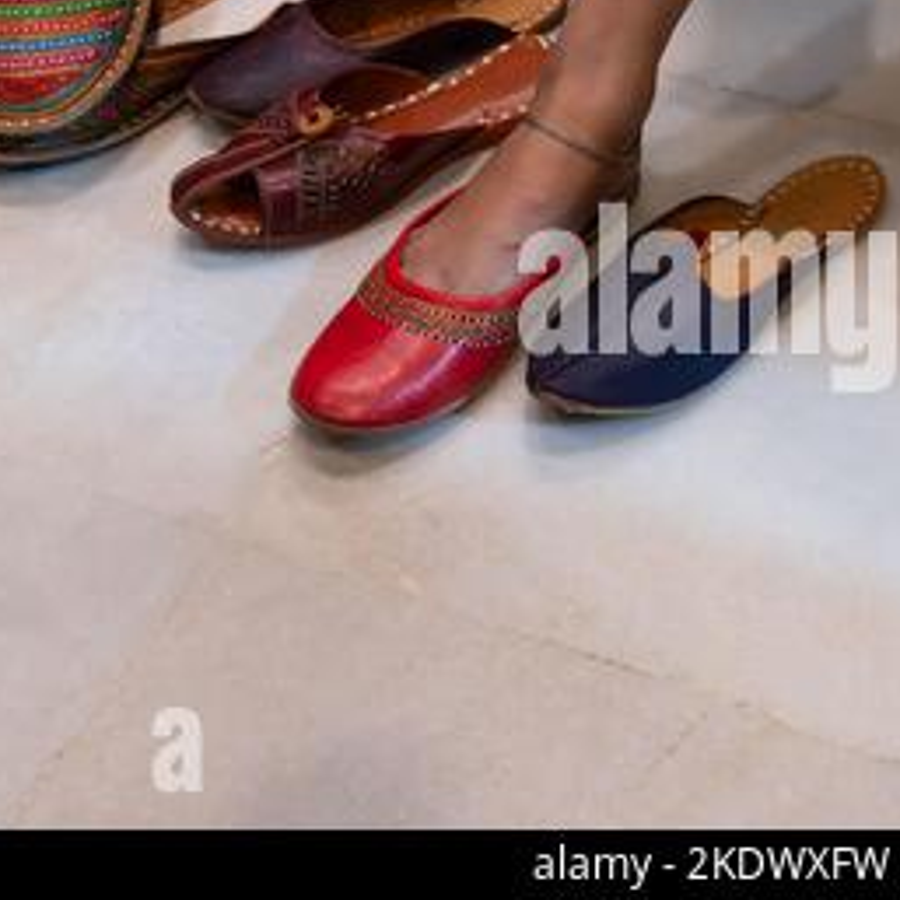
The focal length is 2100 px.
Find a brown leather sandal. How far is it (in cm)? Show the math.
Position in the image: (355, 148)
Opposite edges: (183, 222), (544, 68)
Span in pixels = sqrt((544 - 183)**2 + (222 - 68)**2) = 392 px
Physical span ~ 21.7 cm
Depth = focal length * physical span / span in pixels = 2100 * 21.7 / 392 = 116.2 cm
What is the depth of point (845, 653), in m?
1.009
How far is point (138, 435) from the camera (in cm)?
108.8
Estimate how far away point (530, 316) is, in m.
1.100
